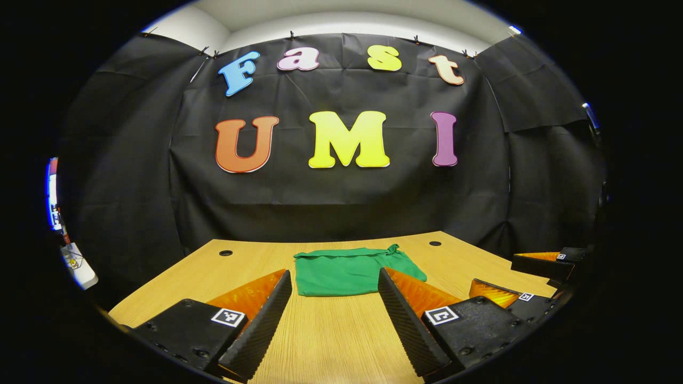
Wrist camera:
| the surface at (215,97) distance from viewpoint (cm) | 57.6 |
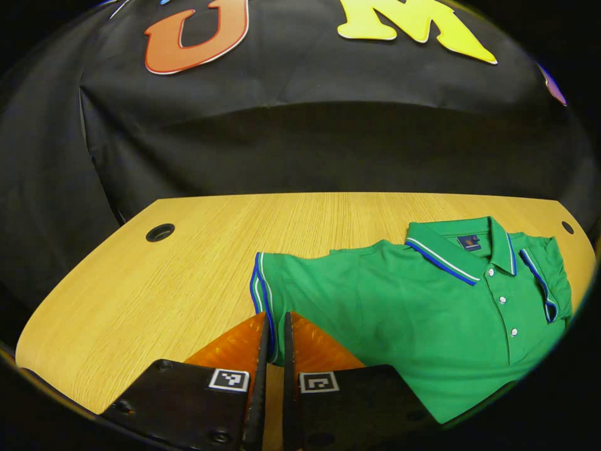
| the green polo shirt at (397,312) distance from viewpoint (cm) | 15.2 |
